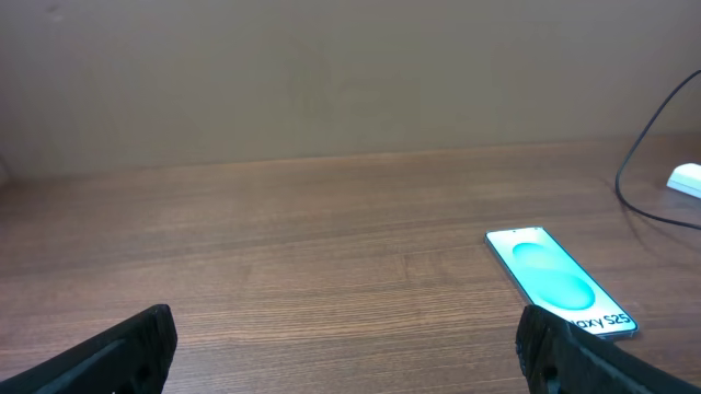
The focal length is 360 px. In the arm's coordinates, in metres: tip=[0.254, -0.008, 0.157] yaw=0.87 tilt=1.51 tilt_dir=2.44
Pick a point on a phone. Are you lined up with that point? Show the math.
Phone: at (559, 284)
Going straight down, the gripper lands: below the picture
Offset right in the picture ≈ 0.185 m
Offset up in the picture ≈ 0.176 m
Picture right, in the arm's axes = (cos(yaw), sin(yaw)) = (cos(0.87), sin(0.87)) = (0.645, 0.764)
Picture up, in the arm's axes = (-sin(yaw), cos(yaw)) = (-0.764, 0.645)
Move = offset right * picture right + offset up * picture up = 0.185 * (0.645, 0.764) + 0.176 * (-0.764, 0.645) = (-0.015, 0.255) m
New position = tip + move = (0.254, -0.008) + (-0.015, 0.255) = (0.239, 0.247) m
Distance to move = sqrt((-0.015)^2 + 0.255^2) = 0.255 m
Lined up (within 0.02 m)? 0.255 >= 0.02, so no
